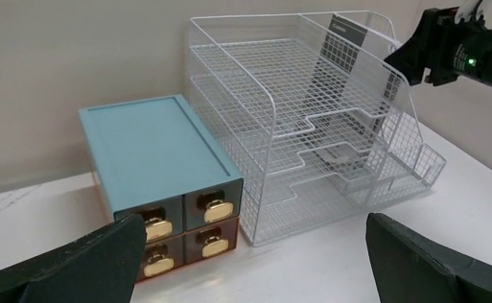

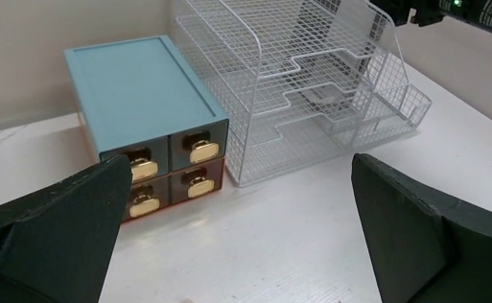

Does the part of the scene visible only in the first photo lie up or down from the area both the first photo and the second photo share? up
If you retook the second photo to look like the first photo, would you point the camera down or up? up
